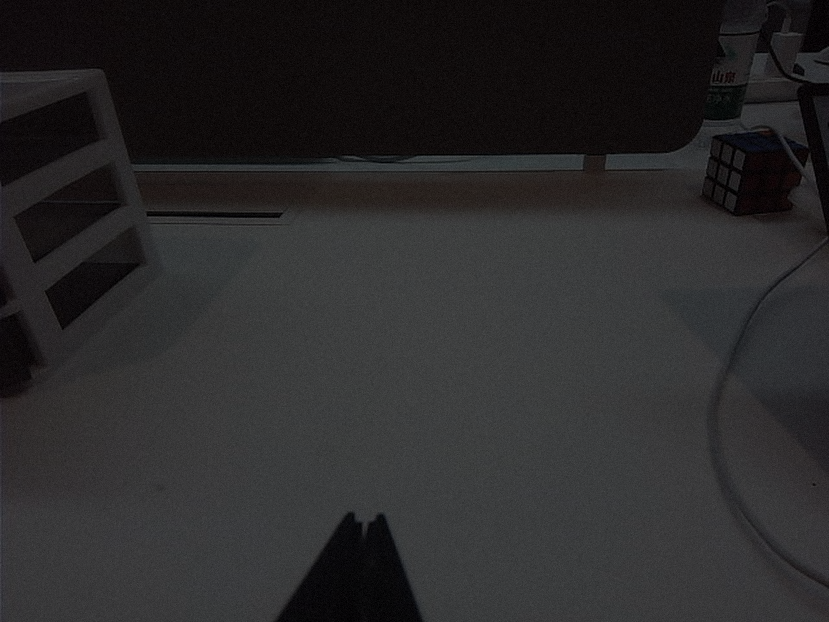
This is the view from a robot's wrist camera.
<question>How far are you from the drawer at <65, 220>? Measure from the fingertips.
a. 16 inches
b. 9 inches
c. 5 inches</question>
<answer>a</answer>
